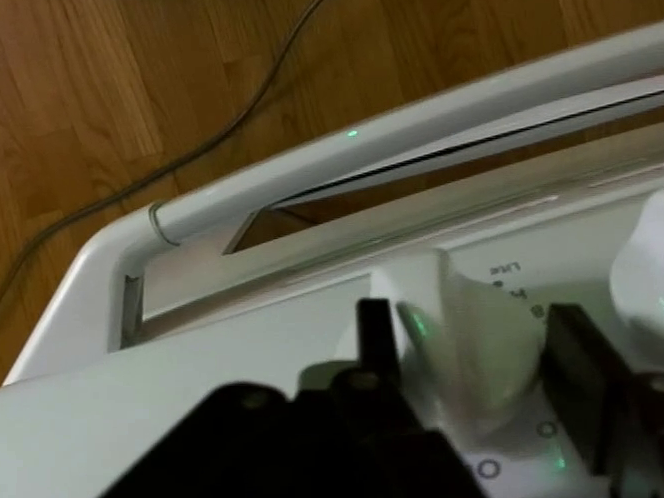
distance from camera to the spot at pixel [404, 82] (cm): 102.4
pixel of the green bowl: No green bowl in this image.
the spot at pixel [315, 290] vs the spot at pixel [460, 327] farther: spot at pixel [315, 290]
